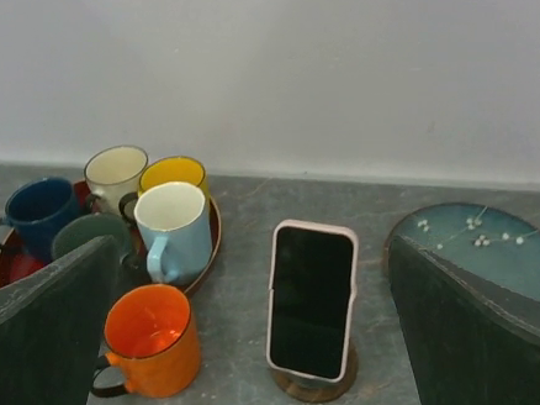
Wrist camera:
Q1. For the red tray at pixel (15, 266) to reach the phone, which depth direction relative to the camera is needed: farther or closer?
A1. Closer.

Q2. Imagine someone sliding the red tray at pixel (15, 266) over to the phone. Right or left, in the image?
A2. Right.

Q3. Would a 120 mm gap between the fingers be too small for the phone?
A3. No.

